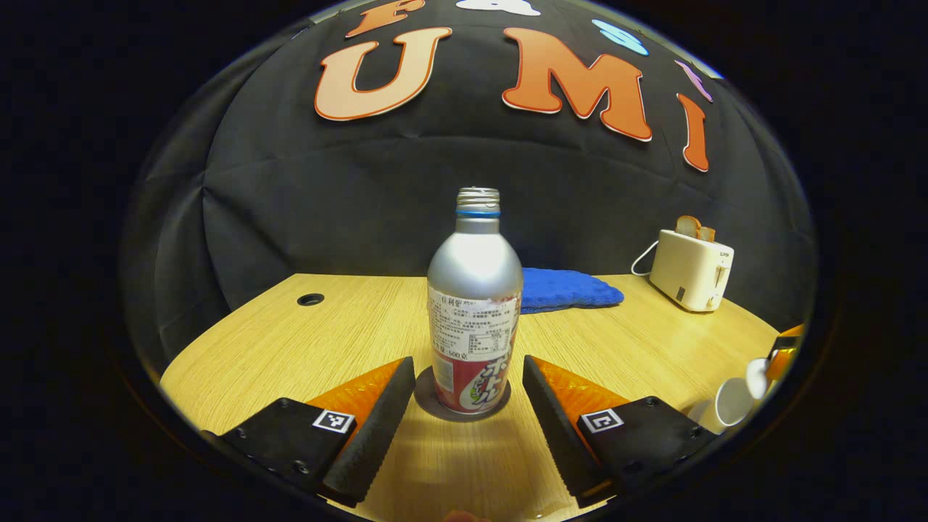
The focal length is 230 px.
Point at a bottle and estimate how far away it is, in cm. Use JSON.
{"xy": [475, 267], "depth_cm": 11.3}
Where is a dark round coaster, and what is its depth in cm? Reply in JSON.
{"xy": [426, 399], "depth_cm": 16.4}
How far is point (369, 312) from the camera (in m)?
0.308
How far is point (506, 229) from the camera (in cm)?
40.8
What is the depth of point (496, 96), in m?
0.289
